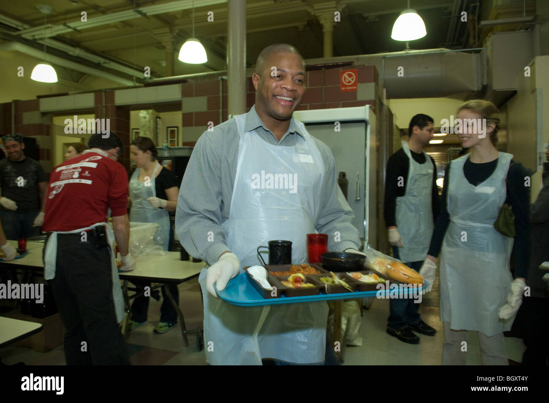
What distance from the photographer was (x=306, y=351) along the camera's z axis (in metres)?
1.45

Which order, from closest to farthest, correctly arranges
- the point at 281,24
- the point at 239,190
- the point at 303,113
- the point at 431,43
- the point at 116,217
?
1. the point at 239,190
2. the point at 116,217
3. the point at 303,113
4. the point at 281,24
5. the point at 431,43

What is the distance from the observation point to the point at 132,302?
3688mm

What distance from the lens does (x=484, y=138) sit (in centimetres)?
204

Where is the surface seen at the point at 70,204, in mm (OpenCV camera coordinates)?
(-1182, 15, 2123)

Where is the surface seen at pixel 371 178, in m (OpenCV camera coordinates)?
(1.11, -0.26, 4.16)

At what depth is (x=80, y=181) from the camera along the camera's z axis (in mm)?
2133

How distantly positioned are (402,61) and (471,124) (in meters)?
3.98

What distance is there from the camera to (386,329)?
3.41 meters

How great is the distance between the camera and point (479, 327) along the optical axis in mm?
2002

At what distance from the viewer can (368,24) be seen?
302 inches

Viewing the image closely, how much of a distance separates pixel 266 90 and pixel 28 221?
12.9ft

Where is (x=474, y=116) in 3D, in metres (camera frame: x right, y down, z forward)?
(1.12, -0.48, 2.05)

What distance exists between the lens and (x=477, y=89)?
552 centimetres

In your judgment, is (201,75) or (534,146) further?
(201,75)

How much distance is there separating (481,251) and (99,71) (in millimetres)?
9747

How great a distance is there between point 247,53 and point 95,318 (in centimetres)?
840

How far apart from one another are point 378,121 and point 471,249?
305 centimetres

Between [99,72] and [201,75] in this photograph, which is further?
[99,72]

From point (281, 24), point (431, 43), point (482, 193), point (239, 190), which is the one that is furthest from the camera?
point (431, 43)

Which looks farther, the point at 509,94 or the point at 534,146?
the point at 509,94

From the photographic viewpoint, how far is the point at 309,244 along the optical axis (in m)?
1.50

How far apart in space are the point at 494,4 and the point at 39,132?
314 inches
